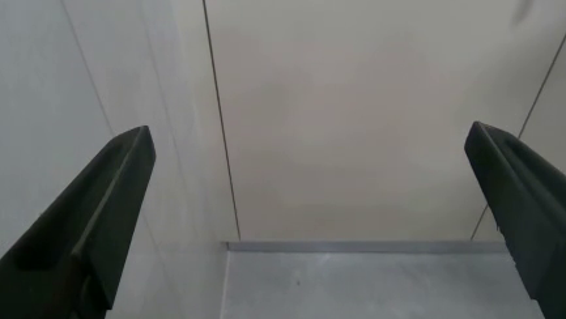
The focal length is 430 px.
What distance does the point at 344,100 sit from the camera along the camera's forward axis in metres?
0.60

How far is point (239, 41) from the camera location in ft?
1.76

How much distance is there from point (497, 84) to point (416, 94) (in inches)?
4.31

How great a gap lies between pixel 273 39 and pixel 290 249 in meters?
0.45

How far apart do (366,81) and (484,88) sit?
0.17 m

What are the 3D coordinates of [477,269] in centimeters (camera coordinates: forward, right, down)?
(83.3, 38.2, 21.7)

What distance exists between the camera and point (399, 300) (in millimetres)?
784

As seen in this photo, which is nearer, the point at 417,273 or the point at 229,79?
the point at 229,79

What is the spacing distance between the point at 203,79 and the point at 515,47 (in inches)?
16.14

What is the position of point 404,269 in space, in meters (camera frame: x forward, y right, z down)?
(0.829, 0.237, 0.215)

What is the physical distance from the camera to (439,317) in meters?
0.76

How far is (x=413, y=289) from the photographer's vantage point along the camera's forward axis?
2.624 feet

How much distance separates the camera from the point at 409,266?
2.748ft

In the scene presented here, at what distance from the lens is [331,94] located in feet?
1.95

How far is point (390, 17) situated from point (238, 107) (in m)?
0.23

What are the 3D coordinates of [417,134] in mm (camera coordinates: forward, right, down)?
(638, 202, -38)

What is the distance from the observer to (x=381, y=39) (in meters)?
0.53

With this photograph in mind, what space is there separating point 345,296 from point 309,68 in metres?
0.44

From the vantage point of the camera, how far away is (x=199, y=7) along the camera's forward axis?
0.51m
